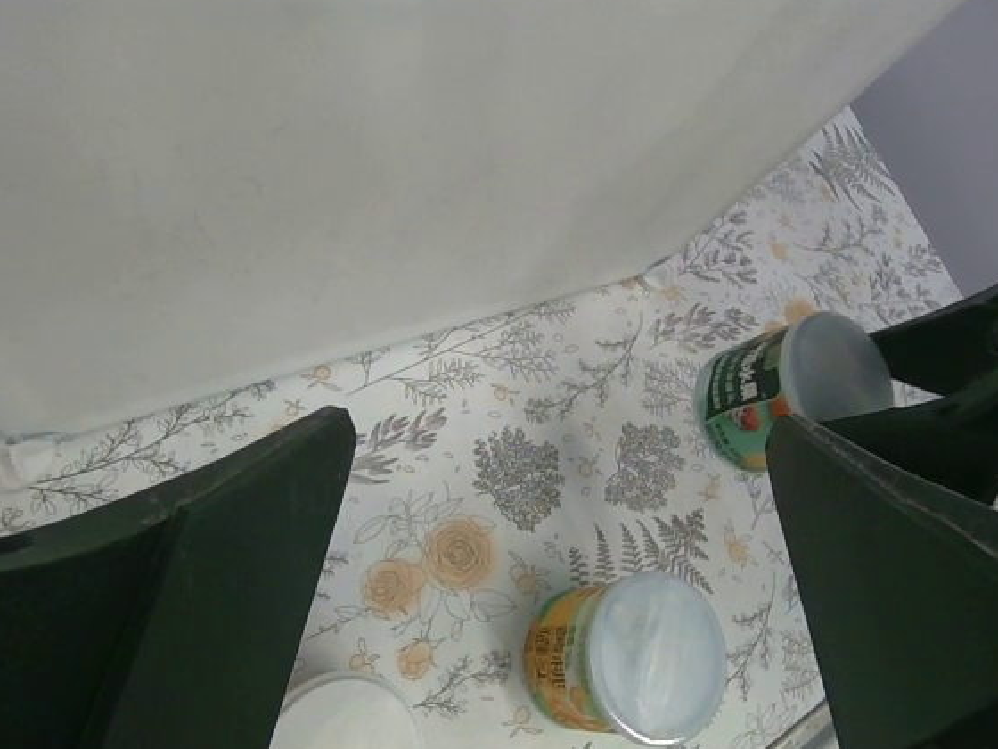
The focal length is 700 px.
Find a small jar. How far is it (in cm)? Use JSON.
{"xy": [626, 655], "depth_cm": 31.6}
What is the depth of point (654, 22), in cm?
22.5
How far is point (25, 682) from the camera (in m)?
0.064
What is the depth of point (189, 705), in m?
0.089
